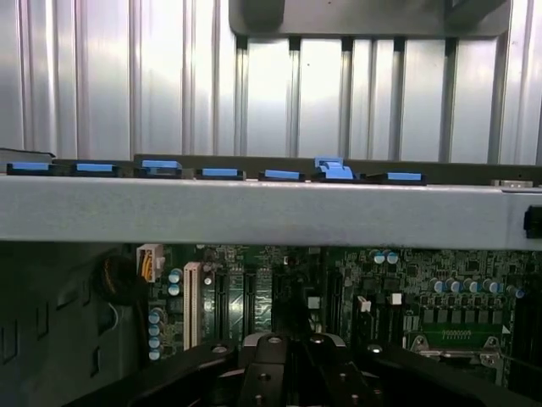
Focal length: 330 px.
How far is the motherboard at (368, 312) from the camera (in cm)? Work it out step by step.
Actual span ≈ 27.2 cm
Endpoints: (149, 305), (514, 318)
Span in the image = sqrt((514 - 149)^2 + (318 - 305)^2) = 365 px
Distance from the camera = focal length * actual span / span in the image = 330 * 27.2 / 365 = 24.6 cm
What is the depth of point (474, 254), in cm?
24.4
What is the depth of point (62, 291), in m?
0.151
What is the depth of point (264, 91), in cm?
25.0
